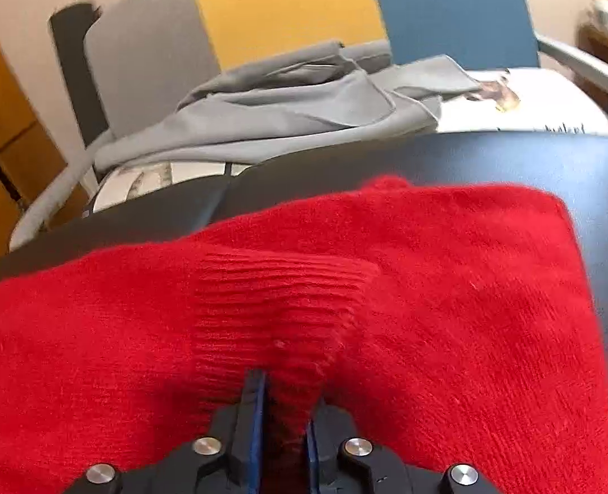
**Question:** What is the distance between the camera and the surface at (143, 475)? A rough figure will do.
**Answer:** 61 mm

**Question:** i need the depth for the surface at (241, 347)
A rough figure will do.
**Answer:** 116 mm

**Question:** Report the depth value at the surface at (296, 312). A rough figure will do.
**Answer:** 113 mm

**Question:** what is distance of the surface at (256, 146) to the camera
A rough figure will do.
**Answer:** 548 mm

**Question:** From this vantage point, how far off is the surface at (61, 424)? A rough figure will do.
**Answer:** 110 mm

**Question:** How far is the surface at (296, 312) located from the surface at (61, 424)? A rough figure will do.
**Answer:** 118 mm

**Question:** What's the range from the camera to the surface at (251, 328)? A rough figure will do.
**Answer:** 117 mm

